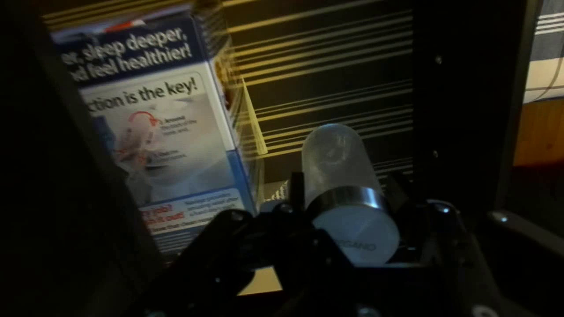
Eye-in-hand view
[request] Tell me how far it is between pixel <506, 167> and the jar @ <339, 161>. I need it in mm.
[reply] 144mm
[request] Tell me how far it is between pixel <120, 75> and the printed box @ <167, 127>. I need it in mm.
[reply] 43mm
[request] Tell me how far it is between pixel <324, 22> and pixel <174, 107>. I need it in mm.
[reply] 186mm
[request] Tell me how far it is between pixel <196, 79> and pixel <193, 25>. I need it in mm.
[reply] 33mm
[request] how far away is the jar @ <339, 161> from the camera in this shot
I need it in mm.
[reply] 162mm
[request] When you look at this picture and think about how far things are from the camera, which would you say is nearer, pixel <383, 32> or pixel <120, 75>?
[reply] pixel <120, 75>
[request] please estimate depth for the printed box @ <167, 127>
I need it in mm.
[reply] 224mm
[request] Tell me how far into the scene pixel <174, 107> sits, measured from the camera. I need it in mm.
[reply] 218mm
